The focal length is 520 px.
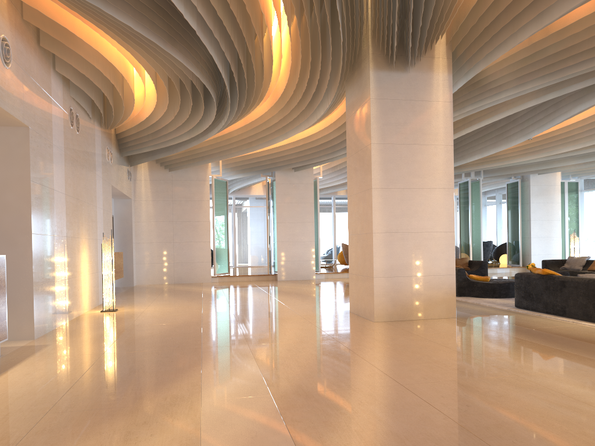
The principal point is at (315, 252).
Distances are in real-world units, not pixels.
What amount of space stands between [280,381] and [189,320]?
155 inches

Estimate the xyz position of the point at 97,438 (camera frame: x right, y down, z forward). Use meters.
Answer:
(-1.25, 1.06, 2.95)

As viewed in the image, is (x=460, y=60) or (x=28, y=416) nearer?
(x=28, y=416)

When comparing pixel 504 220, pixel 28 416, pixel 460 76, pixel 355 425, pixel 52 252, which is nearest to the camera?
pixel 355 425

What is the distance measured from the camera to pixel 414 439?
2.84 metres

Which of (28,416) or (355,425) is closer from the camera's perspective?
(355,425)

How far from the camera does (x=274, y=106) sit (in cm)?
1069

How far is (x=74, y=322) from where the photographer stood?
7.77m

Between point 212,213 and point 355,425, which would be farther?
point 212,213

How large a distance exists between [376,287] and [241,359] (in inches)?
111

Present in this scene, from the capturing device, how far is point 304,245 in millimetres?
16760

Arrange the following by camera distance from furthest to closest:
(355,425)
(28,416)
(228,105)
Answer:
(228,105) → (28,416) → (355,425)

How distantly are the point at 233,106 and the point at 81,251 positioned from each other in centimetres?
382

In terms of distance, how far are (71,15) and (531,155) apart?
12.4m

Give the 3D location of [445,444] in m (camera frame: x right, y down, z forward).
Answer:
(0.70, 1.03, 2.76)

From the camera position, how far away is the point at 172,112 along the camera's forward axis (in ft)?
34.7

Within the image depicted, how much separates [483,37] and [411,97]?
119 centimetres

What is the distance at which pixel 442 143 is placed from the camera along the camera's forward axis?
7415 mm

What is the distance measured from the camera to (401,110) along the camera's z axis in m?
7.28

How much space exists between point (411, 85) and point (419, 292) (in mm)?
2941

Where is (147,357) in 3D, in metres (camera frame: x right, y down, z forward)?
(-1.67, 1.05, 5.14)

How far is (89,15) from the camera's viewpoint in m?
6.07

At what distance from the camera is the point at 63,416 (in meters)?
3.36
